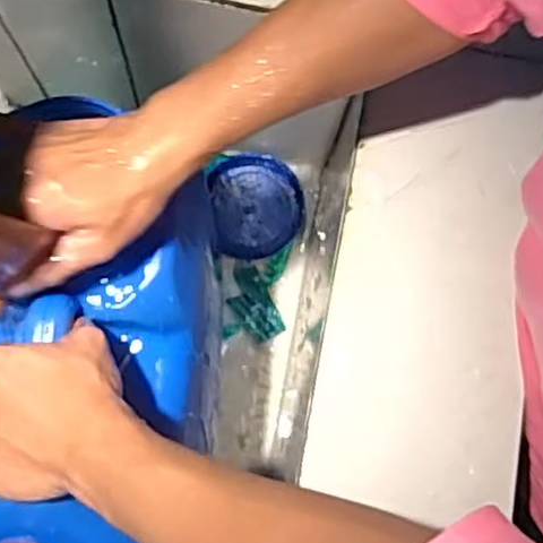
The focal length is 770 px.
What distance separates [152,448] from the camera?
38.6 cm

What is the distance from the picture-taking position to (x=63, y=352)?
45.2 centimetres

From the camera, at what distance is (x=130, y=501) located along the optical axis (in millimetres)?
380

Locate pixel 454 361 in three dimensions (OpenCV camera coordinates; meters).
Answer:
(0.129, 0.062, 0.557)

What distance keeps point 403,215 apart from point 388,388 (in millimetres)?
123

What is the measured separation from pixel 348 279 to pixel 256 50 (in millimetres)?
200

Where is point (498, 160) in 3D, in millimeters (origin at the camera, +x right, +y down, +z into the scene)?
(168, -84, 573)

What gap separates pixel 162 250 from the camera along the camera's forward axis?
1.708 ft

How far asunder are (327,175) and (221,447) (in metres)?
0.342

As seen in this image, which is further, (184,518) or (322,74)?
(322,74)

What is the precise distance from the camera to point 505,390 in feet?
1.810

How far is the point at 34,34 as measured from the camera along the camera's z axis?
88.3 cm

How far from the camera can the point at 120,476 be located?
0.387 m

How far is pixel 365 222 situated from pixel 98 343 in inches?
8.26

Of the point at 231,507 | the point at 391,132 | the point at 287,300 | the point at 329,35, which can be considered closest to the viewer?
the point at 231,507

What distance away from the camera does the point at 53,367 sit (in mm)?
443

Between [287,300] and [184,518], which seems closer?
[184,518]

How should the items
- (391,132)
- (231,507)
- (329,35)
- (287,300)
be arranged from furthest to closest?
(287,300)
(391,132)
(329,35)
(231,507)

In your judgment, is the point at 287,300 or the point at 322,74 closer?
the point at 322,74

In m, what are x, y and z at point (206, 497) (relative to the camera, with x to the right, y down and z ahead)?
(-0.029, 0.099, 0.351)

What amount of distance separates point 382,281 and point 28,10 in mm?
572

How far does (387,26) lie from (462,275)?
0.720ft

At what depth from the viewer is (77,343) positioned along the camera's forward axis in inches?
18.24
